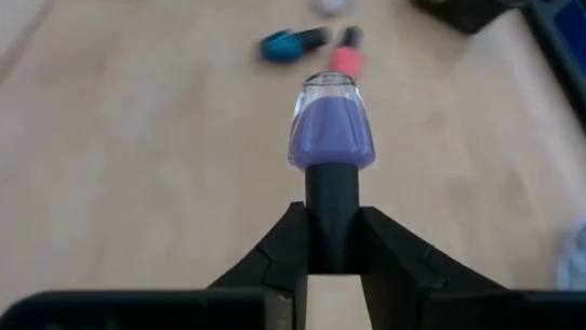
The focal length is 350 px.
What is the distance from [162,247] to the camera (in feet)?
0.584

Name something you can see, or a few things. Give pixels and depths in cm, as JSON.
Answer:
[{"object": "teal bottle", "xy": [293, 41], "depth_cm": 26.7}, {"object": "purple bottle", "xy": [333, 126], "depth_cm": 10.2}]

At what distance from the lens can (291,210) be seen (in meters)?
0.101

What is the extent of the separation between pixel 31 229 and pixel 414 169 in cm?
23.5

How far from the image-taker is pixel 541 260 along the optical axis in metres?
0.252

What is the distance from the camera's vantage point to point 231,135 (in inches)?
8.85

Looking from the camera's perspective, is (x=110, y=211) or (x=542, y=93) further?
(x=542, y=93)

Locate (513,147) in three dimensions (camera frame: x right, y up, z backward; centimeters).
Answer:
(19.7, 1.5, -30.9)

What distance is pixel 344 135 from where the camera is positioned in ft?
0.330

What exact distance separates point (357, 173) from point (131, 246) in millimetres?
128

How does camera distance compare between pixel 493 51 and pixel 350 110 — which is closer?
pixel 350 110

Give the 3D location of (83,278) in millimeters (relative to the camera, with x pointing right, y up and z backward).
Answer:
(-96, -52, -161)

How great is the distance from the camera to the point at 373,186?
0.239 m

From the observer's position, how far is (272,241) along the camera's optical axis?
78 millimetres

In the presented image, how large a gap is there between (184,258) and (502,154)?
0.272m

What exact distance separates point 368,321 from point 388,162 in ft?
0.366

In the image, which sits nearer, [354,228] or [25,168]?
[354,228]

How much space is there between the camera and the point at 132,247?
0.570 feet
